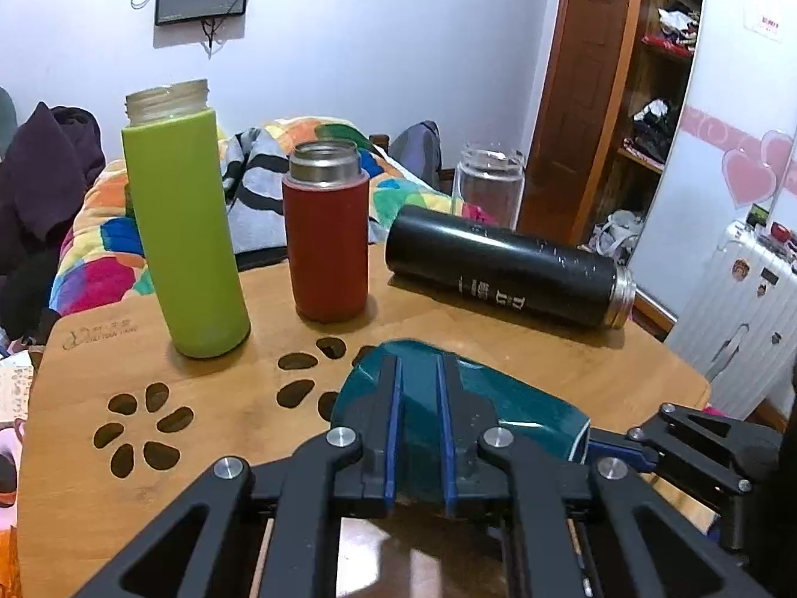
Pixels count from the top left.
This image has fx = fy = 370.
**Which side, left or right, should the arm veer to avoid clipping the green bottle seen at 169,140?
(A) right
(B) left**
(A) right

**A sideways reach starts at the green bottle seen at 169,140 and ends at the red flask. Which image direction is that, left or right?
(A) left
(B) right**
(B) right

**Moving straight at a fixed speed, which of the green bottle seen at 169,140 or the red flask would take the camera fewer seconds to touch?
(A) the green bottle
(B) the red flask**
(A) the green bottle

